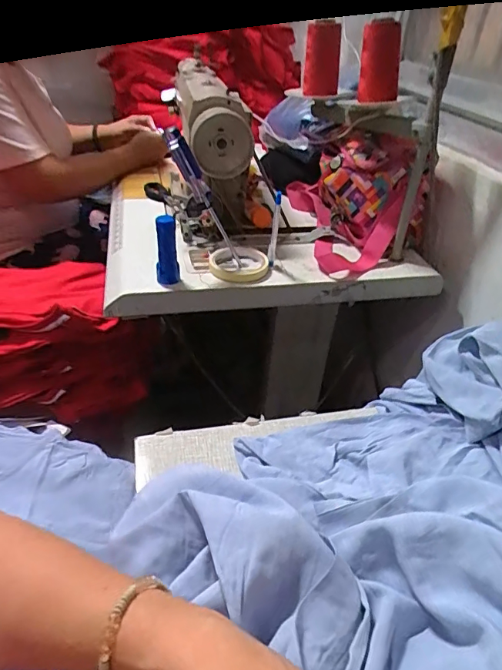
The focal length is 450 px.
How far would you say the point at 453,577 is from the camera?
0.30 metres

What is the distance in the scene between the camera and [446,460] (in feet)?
1.28

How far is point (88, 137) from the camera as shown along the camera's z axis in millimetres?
1181

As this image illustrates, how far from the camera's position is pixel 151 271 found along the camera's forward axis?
2.738ft

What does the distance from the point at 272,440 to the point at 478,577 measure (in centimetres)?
19.7

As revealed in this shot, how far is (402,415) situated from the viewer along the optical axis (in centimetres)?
44.7

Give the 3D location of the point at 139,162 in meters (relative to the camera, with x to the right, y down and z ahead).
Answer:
(-0.263, -0.408, 1.074)

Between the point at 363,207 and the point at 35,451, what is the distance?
2.026 ft

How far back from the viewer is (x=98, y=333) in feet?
2.40

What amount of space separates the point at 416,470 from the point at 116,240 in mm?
619

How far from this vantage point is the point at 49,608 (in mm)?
238

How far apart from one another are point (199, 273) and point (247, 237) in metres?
0.15

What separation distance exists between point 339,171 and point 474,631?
682 mm

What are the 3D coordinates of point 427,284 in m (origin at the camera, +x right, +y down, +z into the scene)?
(0.289, -0.082, 0.744)

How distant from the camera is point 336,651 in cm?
27.1

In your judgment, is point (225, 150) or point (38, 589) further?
point (225, 150)

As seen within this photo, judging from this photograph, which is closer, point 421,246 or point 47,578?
point 47,578

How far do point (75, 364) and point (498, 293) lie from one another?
2.192ft

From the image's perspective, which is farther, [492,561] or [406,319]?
[406,319]

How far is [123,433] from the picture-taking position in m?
0.81

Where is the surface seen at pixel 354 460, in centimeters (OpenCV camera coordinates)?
(9.7, 11.7, 42.4)

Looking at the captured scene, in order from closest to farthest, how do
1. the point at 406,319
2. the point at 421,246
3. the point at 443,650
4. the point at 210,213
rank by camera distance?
1. the point at 443,650
2. the point at 210,213
3. the point at 421,246
4. the point at 406,319

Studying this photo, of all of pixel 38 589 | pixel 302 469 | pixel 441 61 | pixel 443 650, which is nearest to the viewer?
pixel 38 589
